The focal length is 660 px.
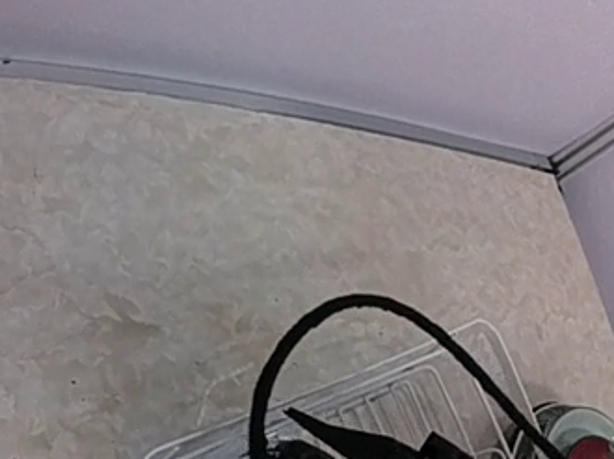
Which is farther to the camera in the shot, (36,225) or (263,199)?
(263,199)

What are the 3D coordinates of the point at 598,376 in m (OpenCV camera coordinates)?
(0.362, 0.174, 0.745)

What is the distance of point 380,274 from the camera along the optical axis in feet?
1.998

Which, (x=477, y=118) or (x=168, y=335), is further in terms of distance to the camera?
(x=477, y=118)

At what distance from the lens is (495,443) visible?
23.22 inches

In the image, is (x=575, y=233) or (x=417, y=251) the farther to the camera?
(x=575, y=233)

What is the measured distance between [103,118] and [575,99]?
2.006 feet

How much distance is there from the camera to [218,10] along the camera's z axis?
0.542m

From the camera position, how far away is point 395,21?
0.611 meters

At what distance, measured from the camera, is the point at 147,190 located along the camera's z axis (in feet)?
1.668

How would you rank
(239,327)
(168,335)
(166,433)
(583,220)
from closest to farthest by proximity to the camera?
(166,433) → (168,335) → (239,327) → (583,220)

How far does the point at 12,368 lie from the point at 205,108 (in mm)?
300

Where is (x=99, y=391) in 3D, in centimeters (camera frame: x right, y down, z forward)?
(-13.7, 10.6, 40.9)

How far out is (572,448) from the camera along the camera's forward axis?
0.556 metres

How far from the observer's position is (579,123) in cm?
88.9

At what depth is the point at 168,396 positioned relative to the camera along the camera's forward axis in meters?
0.436

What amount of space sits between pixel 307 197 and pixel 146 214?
0.164 metres

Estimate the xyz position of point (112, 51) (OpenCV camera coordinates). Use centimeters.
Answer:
(-17.0, -16.1, 55.2)

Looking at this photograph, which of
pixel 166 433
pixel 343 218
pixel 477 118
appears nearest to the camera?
pixel 166 433

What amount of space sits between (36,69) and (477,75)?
1.544ft

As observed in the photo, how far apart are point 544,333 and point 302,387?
35.4 centimetres

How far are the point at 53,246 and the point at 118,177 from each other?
85mm

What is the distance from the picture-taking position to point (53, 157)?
1.557ft
